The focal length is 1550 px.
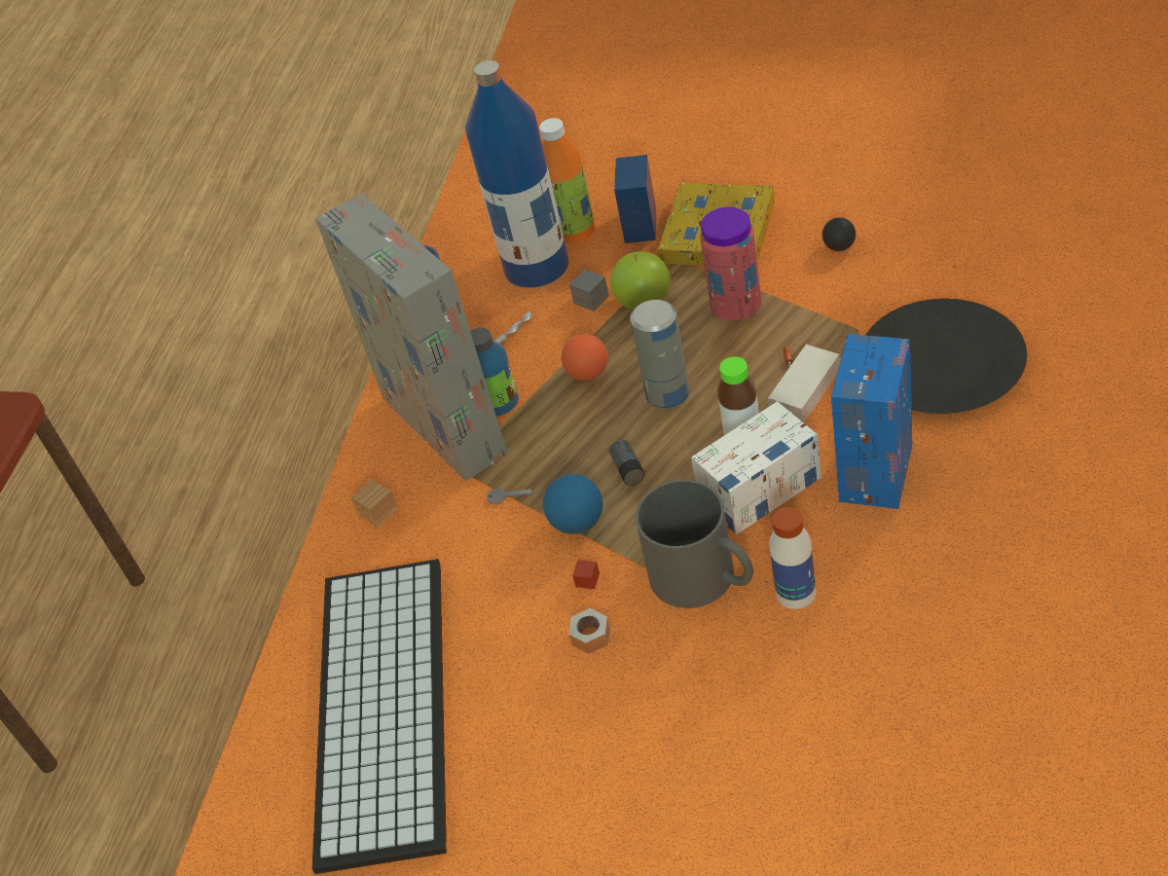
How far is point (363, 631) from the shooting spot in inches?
65.93

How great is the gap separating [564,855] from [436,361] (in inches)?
21.36

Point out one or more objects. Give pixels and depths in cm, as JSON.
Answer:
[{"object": "battery", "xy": [626, 462], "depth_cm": 175.9}, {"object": "jar", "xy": [730, 264], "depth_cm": 184.9}]

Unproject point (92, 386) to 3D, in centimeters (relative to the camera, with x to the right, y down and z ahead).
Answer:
(-100.1, -10.4, 316.4)

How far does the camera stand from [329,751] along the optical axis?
5.160 ft

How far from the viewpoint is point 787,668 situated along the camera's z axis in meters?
1.568

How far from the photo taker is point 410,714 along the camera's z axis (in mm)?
1587

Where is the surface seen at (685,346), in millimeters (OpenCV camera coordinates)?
(125, -112, 1908)

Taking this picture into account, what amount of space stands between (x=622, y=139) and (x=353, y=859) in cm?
114.1

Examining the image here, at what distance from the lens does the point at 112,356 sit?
3219 mm

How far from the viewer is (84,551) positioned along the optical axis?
2.853 metres

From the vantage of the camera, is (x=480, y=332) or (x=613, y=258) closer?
(x=480, y=332)

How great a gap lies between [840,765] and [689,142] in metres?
1.019

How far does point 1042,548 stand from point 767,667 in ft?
1.041

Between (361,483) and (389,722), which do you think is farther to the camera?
(361,483)

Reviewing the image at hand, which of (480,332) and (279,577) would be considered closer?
(480,332)

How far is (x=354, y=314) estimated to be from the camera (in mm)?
1819

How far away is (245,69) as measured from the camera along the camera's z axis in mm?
3895
